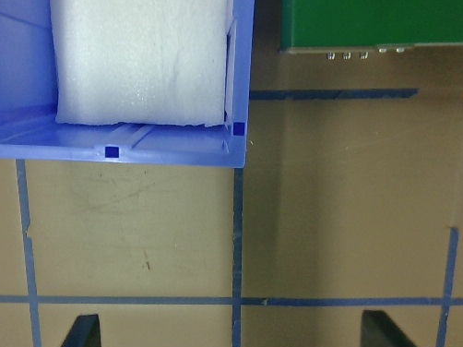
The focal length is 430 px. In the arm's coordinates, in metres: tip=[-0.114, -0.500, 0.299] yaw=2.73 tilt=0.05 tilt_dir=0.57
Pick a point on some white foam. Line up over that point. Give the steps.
White foam: at (139, 12)
Spot straight below the gripper: (215, 179)
Offset right in the image ~ -0.069 m
Offset up in the image ~ 0.167 m
Image right, in the arm's axes = (cos(yaw), sin(yaw)) = (cos(2.73), sin(2.73)) = (-0.916, 0.400)
Image up, in the arm's axes = (-sin(yaw), cos(yaw)) = (-0.400, -0.916)
Move = offset right * image right + offset up * image up = -0.069 * (-0.916, 0.400) + 0.167 * (-0.400, -0.916) = (-0.004, -0.181) m
New position = tip + move = (-0.114, -0.500) + (-0.004, -0.181) = (-0.118, -0.681) m
Distance to move = sqrt((-0.004)**2 + (-0.181)**2) = 0.181 m
Lined up already (within 0.02 m)? 0.181 >= 0.02, so no
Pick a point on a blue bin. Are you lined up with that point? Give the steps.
Blue bin: at (17, 67)
Spot straight below the gripper: (215, 179)
Offset right in the image ~ -0.163 m
Offset up in the image ~ 0.114 m
Image right, in the arm's axes = (cos(yaw), sin(yaw)) = (cos(2.73), sin(2.73)) = (-0.916, 0.400)
Image up, in the arm's axes = (-sin(yaw), cos(yaw)) = (-0.400, -0.916)
Move = offset right * image right + offset up * image up = -0.163 * (-0.916, 0.400) + 0.114 * (-0.400, -0.916) = (0.104, -0.170) m
New position = tip + move = (-0.114, -0.500) + (0.104, -0.170) = (-0.010, -0.670) m
Distance to move = sqrt(0.104**2 + (-0.170)**2) = 0.199 m
Lined up (within 0.02 m)? 0.199 >= 0.02, so no
